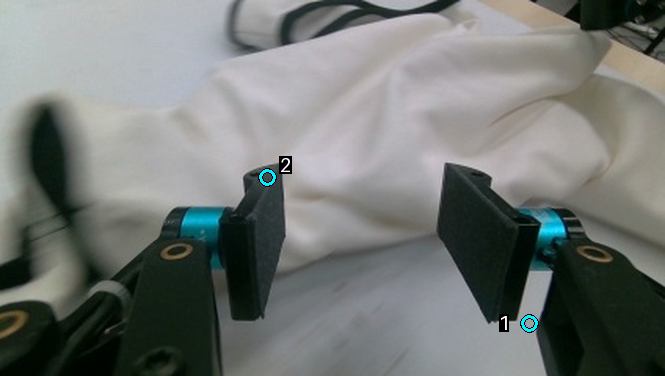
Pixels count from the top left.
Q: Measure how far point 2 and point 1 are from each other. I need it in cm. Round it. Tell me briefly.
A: Looks like 12 centimetres.
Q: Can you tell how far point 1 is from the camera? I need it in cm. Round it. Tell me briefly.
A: I'd say 13 centimetres.
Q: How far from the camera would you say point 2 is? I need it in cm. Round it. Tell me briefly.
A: It's roughly 9 centimetres from the lens.
